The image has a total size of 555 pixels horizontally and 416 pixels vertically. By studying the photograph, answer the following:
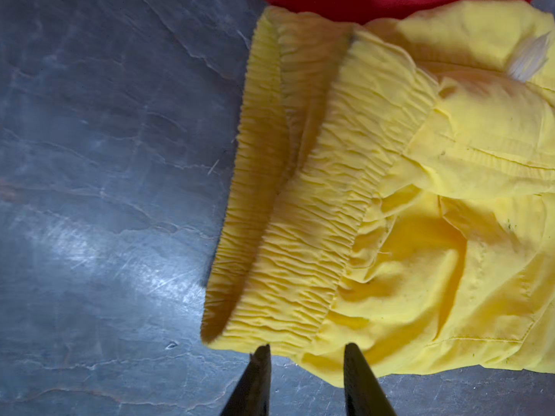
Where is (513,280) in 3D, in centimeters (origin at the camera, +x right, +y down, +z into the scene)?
(23.0, 6.6, 22.7)

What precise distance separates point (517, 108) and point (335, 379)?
19.0 centimetres

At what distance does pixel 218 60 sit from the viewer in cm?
13.6

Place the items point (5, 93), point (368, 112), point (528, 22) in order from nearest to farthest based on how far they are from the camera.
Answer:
1. point (368, 112)
2. point (5, 93)
3. point (528, 22)

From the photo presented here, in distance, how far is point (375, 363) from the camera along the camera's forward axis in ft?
0.520

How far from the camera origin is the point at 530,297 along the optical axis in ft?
0.755

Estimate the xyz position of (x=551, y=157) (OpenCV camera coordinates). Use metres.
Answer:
(0.209, -0.036, 0.175)

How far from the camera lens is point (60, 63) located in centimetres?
12.2

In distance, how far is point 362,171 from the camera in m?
0.109

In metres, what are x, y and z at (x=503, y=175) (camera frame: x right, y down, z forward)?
(0.149, -0.020, 0.155)

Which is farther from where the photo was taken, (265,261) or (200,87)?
(200,87)

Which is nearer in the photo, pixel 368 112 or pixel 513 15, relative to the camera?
pixel 368 112

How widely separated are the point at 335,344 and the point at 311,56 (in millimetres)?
142

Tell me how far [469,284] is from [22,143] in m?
0.258

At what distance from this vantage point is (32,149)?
0.127 metres

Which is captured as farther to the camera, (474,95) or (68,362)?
(68,362)

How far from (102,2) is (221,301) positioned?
139 millimetres

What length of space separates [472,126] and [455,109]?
1.8 centimetres

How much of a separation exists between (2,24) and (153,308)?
134mm

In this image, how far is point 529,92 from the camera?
0.484 feet

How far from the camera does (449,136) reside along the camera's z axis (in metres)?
0.123

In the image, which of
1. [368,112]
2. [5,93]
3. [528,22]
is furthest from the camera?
[528,22]

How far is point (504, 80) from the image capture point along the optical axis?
0.139 m
